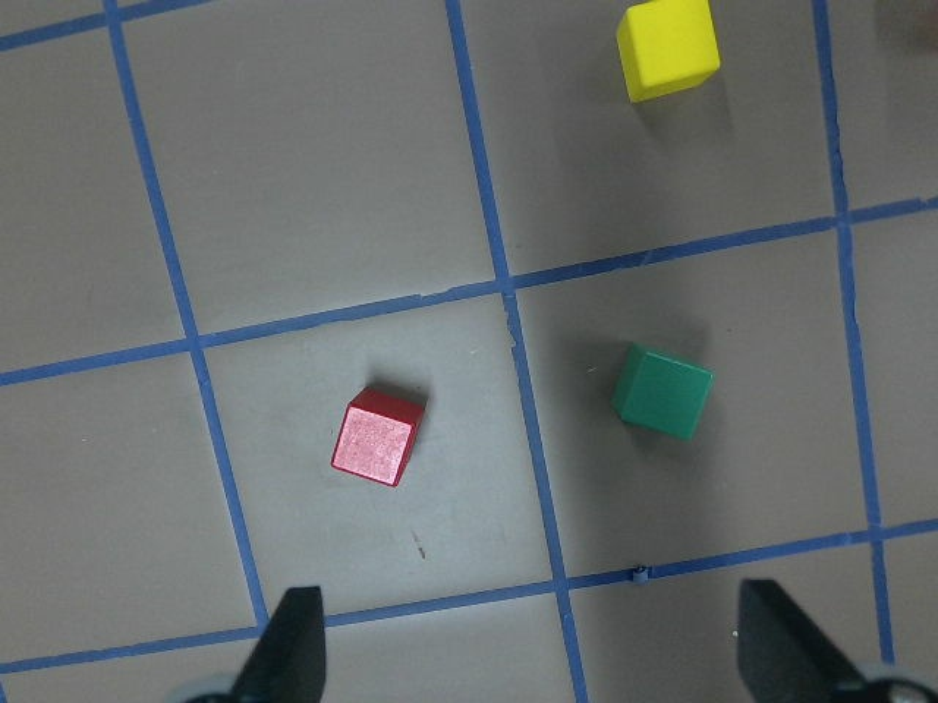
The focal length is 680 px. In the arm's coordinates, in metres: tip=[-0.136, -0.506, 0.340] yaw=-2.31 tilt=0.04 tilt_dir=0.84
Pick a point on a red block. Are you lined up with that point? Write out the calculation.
Red block: pixel (378, 425)
Where the gripper would land: (512, 378)
Gap right in the image ~ -0.091 m
Gap up in the image ~ -0.023 m
Image right, in the arm's axes = (cos(yaw), sin(yaw)) = (cos(-2.31), sin(-2.31)) = (-0.674, -0.739)
Image up, in the arm's axes = (-sin(yaw), cos(yaw)) = (0.739, -0.674)
Move = gap right * image right + gap up * image up = -0.091 * (-0.674, -0.739) + (-0.023) * (0.739, -0.674) = (0.044, 0.083) m
Target = tip + move = (-0.136, -0.506) + (0.044, 0.083) = (-0.092, -0.423) m
Distance to move = sqrt(0.044**2 + 0.083**2) = 0.094 m
Lined up (within 0.02 m)? 0.094 >= 0.02, so no
